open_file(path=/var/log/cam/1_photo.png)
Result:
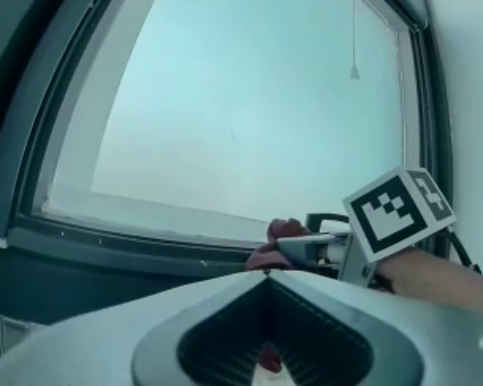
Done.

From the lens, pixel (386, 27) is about 0.60 meters away.
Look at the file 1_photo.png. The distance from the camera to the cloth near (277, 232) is 0.31 meters.
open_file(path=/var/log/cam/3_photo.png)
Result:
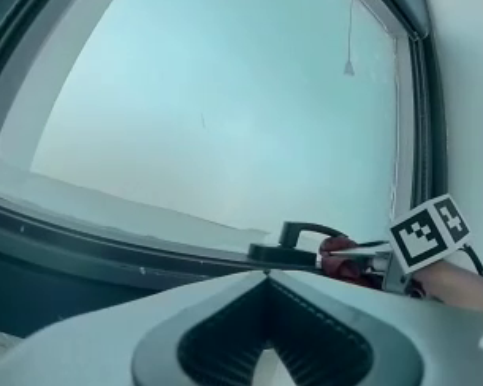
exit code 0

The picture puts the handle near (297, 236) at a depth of 0.34 meters.
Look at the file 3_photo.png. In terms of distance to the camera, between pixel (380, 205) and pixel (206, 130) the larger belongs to pixel (380, 205).
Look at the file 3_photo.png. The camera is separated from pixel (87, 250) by 0.19 meters.
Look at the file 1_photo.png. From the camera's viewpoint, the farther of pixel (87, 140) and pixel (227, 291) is pixel (87, 140).
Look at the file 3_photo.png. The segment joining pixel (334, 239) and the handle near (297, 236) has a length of 0.07 meters.
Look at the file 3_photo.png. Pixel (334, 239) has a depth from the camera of 0.37 meters.
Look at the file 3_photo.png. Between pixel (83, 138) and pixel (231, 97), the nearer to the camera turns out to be pixel (83, 138).
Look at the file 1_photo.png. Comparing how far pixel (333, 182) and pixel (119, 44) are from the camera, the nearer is pixel (119, 44).
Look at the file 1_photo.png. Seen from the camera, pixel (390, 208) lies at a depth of 0.18 meters.
